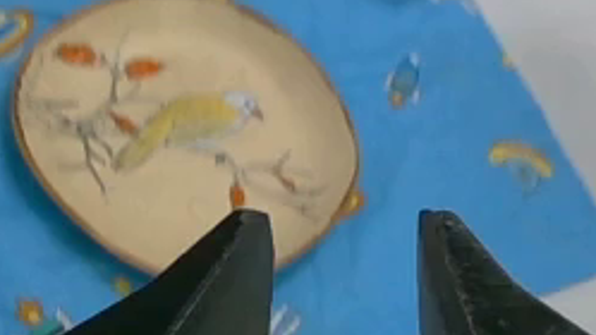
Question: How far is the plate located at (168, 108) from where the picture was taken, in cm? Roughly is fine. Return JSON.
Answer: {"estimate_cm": 55}

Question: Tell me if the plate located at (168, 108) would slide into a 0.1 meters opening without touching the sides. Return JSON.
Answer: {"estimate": false}

